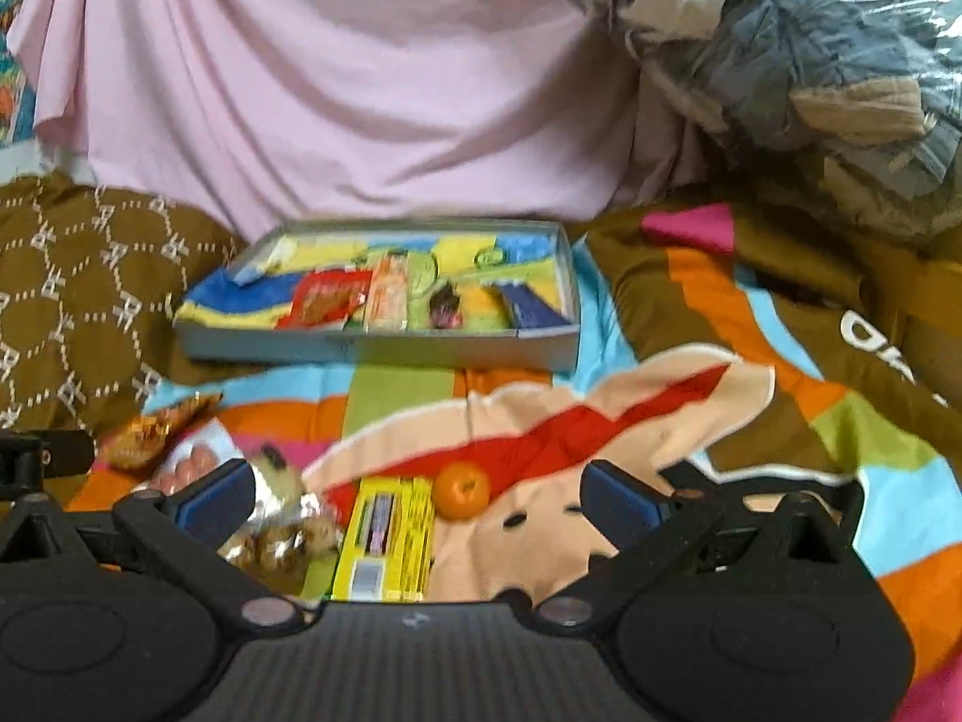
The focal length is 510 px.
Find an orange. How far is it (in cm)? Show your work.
Location: (464, 489)
Endpoints: (432, 492), (490, 492)
Size in pixels = 490 − 432 = 58 px
Physical size ≈ 3.6 cm
Depth = focal length × physical size / size in pixels = 510 × 3.6 / 58 = 31.7 cm
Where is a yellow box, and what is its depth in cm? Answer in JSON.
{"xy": [390, 541], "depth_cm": 27.4}
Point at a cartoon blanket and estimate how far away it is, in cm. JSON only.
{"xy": [675, 414], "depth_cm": 28.2}
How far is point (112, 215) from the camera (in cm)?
47.4
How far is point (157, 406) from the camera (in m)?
0.40
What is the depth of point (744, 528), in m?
0.07
